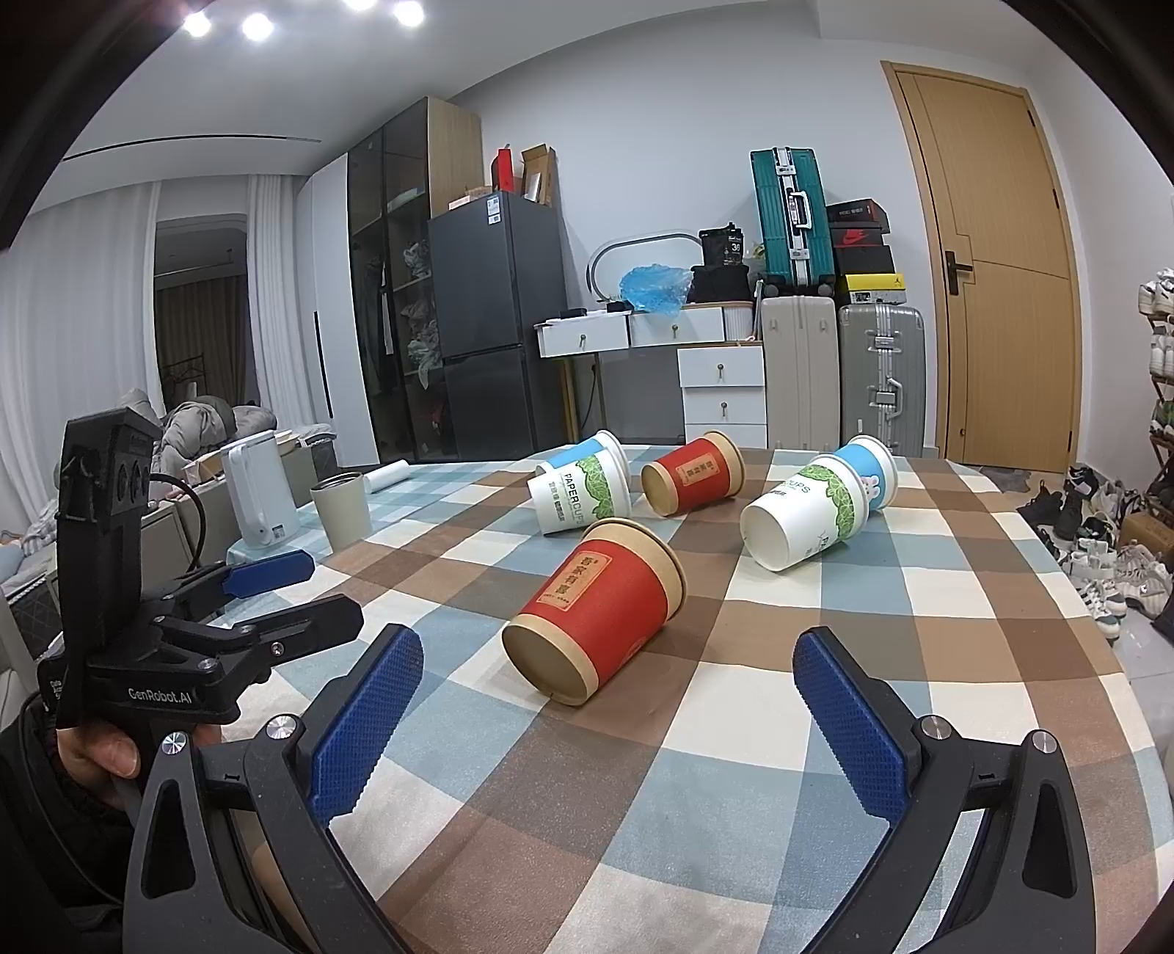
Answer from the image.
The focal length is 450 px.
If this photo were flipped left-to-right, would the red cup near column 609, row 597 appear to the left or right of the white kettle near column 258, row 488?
Left.
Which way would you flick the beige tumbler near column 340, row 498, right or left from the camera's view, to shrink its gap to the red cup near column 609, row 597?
Right.
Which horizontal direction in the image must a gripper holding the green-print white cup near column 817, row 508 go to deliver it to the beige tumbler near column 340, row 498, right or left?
Left.
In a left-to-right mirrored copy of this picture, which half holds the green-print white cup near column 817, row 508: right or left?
Left.
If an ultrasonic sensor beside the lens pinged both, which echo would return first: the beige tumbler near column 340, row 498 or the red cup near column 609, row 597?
The red cup.
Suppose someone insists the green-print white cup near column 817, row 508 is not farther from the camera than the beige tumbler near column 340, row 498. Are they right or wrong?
Right.
